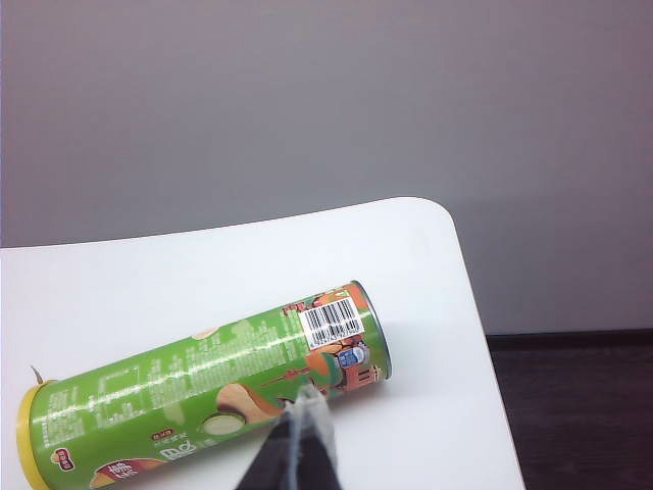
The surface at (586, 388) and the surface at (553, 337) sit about 0.127 m from each other.
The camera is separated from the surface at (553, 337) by 1.097 m.
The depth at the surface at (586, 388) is 1.052 m.
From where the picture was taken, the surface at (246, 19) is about 0.675 m away.
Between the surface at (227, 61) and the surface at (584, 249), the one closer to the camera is the surface at (227, 61).
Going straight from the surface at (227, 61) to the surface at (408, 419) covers 0.612 m.
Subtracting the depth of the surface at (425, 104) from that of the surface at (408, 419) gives -0.439 m.
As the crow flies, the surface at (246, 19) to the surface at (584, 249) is 0.735 m.
